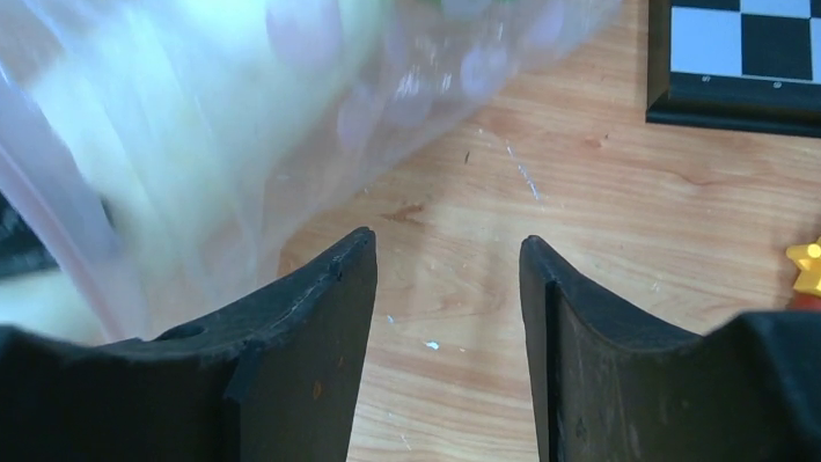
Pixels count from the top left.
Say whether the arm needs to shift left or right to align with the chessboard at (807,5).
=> right
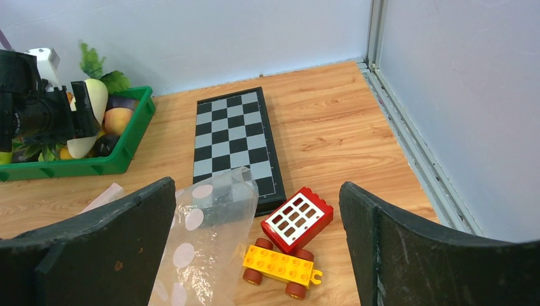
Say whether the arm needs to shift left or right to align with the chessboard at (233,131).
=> left
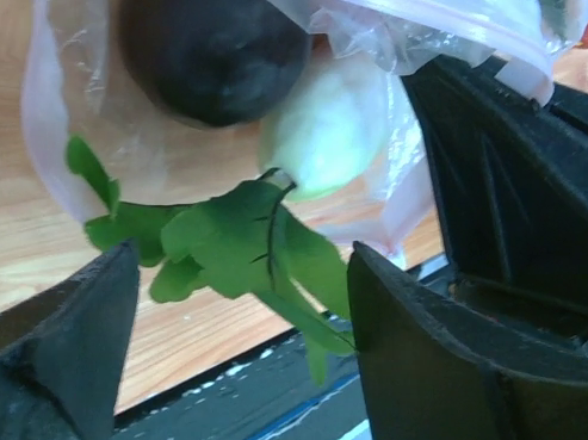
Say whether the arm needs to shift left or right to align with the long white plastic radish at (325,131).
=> right
